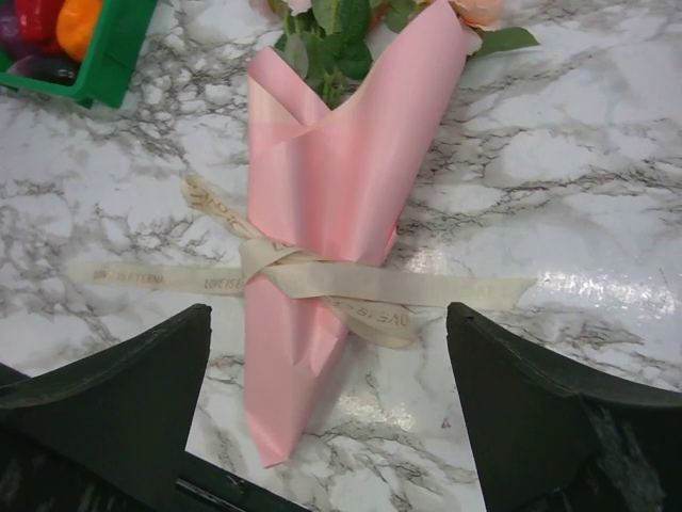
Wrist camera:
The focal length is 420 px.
Prompt: Tell me the distance between the spot at <382, 474> and the spot at <155, 239>. Answer in mm. Format: JSON
Response: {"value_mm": 330}

Prompt: In this picture, how far from the camera is the spot at <356, 301>, in mm? Format: JSON
Response: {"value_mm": 305}

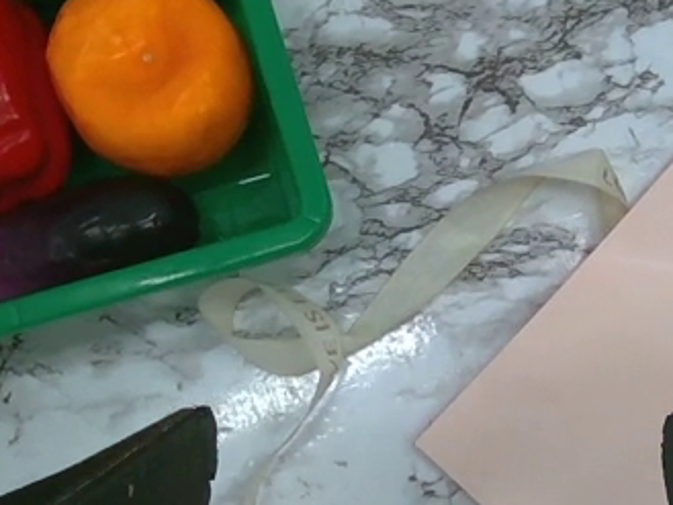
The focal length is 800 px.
Prompt: Tell me the distance between the spot at <328, 448> and the spot at <571, 146>. Answer in mm. Format: JSON
Response: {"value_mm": 182}

Prompt: In this picture, how far from the camera is the spot at <571, 146>, in mm? Format: JSON
Response: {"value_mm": 375}

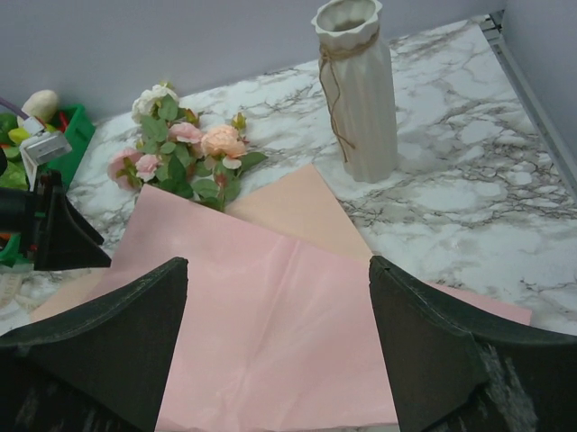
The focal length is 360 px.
Prompt: Tell me the distance between the spot at <489, 259> and the spot at <133, 194>. Answer in mm. Format: JSON
Response: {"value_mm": 595}

Prompt: In this picture, how far from the camera is the spot at <399, 206>, in mm? Format: JSON
Response: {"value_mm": 493}

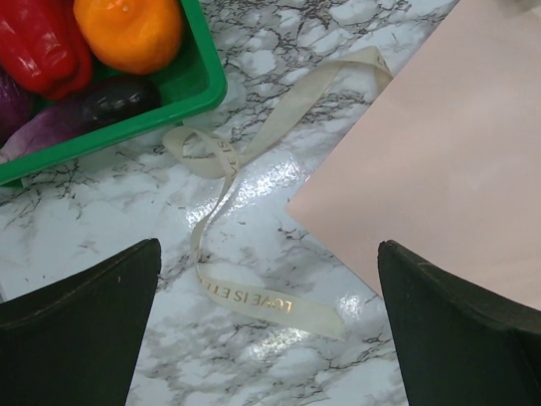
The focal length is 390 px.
Prompt: Tell me the distance between the spot at <63, 293> and the spot at <333, 274>. Answer in mm. Format: JSON
Response: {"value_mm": 262}

Prompt: In this picture, how far from the camera is the spot at <55, 196>, in mm? Format: JSON
Response: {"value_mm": 348}

